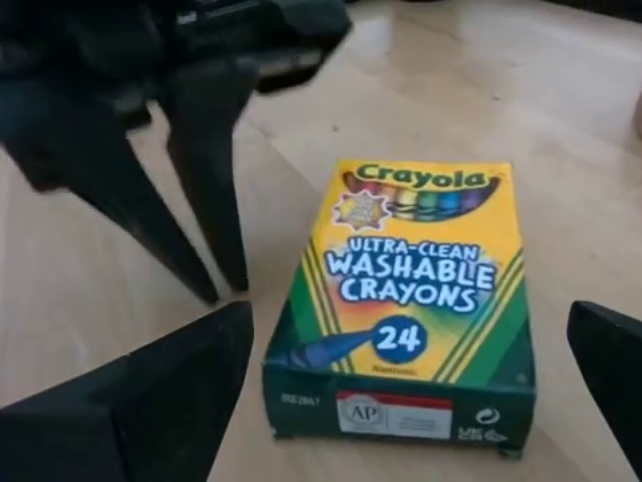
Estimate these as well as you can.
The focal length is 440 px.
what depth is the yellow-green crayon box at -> Roughly 11.5 centimeters.
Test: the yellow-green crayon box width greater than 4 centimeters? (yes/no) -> Yes
